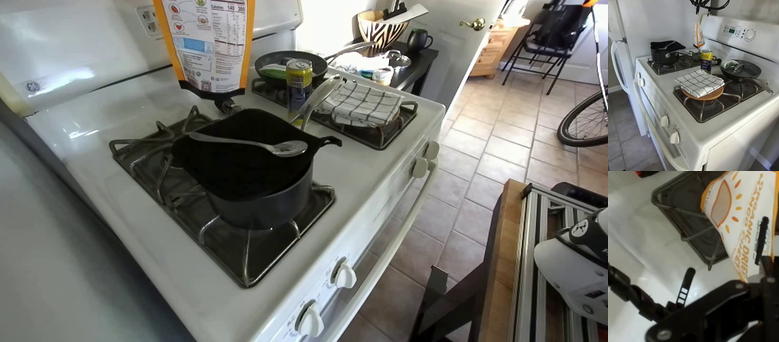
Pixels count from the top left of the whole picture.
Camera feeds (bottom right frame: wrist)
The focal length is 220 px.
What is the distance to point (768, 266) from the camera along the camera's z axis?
0.467 feet

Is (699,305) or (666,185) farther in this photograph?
(666,185)

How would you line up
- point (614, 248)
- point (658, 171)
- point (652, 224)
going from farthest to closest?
point (652, 224), point (658, 171), point (614, 248)

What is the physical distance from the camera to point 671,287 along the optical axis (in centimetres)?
54.2

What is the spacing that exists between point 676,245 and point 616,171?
19.0 centimetres

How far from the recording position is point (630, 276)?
366mm

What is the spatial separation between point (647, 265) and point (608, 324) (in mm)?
194

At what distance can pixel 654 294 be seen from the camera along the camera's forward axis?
39.8 centimetres

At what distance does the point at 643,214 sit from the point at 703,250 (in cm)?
15.4

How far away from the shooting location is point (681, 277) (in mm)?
566

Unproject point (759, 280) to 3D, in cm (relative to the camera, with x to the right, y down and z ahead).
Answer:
(4.1, 1.5, 13.7)

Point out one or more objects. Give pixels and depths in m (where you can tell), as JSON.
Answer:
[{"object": "burner", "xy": [682, 197], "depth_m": 0.451}, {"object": "orange bag", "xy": [744, 211]}]

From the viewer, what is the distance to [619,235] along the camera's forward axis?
0.465 meters

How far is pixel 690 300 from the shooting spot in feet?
1.881

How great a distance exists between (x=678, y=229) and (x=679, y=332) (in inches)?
16.22

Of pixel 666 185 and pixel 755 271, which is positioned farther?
pixel 666 185

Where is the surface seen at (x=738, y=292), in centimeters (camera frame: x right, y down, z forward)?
(2.3, 1.9, 11.3)

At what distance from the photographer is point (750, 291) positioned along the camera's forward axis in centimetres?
12.1
